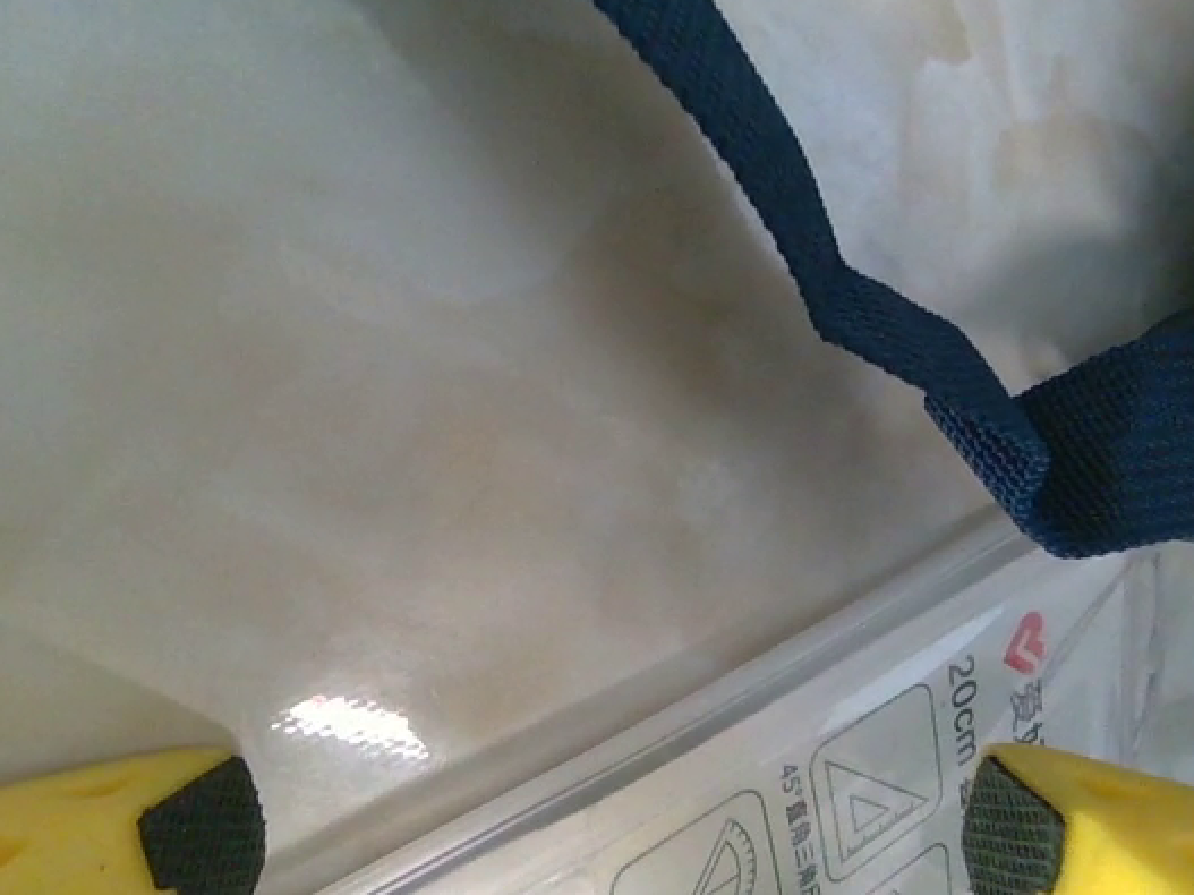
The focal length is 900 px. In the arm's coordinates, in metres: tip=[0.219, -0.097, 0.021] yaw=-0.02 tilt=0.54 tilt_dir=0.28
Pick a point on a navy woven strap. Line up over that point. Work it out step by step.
Navy woven strap: pixel (1192, 433)
Going straight down, the gripper lands at: (546, 718)
Gap right in the image: about 0.073 m
Gap up in the image: about 0.031 m
Image right, in the arm's axes = (cos(yaw), sin(yaw)) = (cos(-0.02), sin(-0.02)) = (1.000, -0.020)
Image up, in the arm's axes = (-sin(yaw), cos(yaw)) = (0.020, 1.000)
Move = gap right * image right + gap up * image up = 0.073 * (1.000, -0.020) + 0.031 * (0.020, 1.000) = (0.074, 0.030) m
New position = tip + move = (0.219, -0.097) + (0.074, 0.030) = (0.293, -0.067) m
Distance to move = sqrt(0.074^2 + 0.030^2) = 0.080 m
Already lined up (within 0.02 m)? 0.080 >= 0.02, so no
